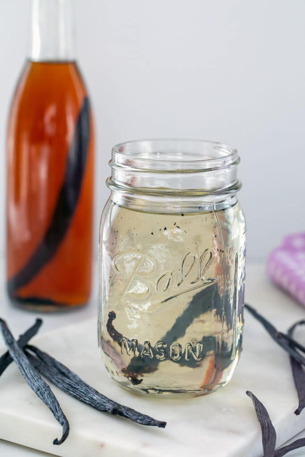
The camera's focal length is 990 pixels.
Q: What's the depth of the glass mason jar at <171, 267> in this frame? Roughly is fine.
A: 51 cm
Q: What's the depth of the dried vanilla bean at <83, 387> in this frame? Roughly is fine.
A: 53 cm
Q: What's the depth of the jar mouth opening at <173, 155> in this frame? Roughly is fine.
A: 58 cm
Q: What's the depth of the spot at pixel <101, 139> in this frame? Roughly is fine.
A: 85 cm
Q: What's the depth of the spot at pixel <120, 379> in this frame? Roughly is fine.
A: 53 cm
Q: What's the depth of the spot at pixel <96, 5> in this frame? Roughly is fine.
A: 81 cm
